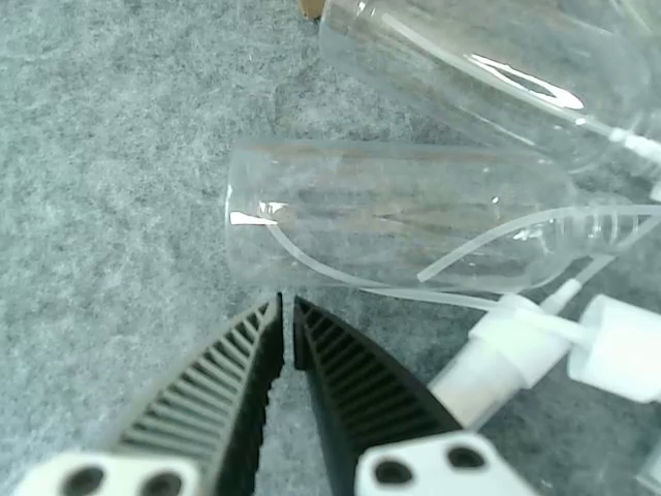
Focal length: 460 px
- How wide does the bottle at (334, 212) measure? Give it in millimeters. Leave out the unit.
= 47
- Let me know the length of the bottle at (334, 212). Give it in millimeters. Leave out the unit.
= 130
- Report the depth value at the bottle at (334, 212). Give it in millimeters. Leave out the unit.
= 152
